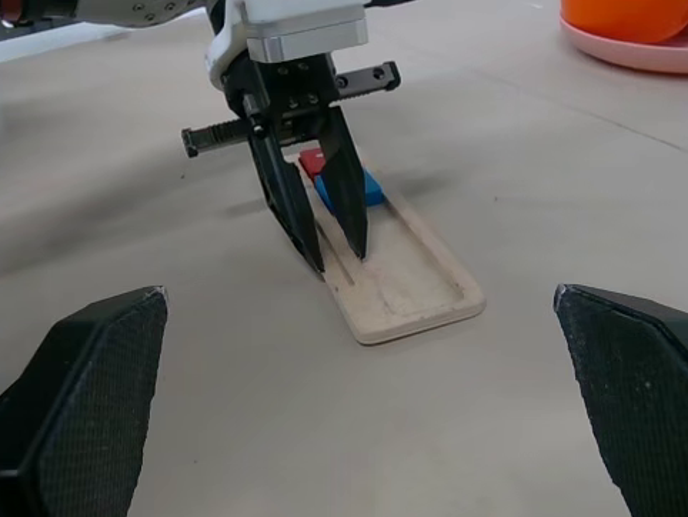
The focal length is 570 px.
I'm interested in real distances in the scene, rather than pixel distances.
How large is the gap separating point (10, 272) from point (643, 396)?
0.33 m

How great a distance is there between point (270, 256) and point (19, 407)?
24.1 cm

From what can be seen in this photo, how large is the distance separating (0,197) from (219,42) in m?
0.24

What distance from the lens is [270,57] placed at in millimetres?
220

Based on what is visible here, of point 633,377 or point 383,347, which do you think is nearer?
point 633,377

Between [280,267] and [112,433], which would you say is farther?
[280,267]

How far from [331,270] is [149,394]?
19.8cm

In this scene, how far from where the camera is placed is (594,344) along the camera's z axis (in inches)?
3.64

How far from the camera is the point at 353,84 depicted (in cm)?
29.0

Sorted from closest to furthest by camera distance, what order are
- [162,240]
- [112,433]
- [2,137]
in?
[112,433] < [162,240] < [2,137]

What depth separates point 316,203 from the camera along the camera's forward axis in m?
0.33

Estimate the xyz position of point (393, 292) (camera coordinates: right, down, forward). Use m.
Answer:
(0.023, 0.016, 0.270)

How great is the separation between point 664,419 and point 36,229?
1.179 feet

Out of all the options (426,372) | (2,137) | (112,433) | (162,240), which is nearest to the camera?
(112,433)

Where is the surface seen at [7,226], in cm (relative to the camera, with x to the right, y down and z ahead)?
(-21.8, -2.1, 35.1)

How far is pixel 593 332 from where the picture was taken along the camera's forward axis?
93 millimetres

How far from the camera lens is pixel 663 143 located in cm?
36.1

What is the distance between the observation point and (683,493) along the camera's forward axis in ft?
0.24

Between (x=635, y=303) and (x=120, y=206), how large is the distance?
0.33m

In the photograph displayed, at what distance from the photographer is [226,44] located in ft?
0.82

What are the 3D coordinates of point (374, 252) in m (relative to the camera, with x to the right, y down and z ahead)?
(0.016, -0.003, 0.292)

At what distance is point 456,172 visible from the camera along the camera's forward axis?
1.158 ft

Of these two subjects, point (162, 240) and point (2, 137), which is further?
point (2, 137)
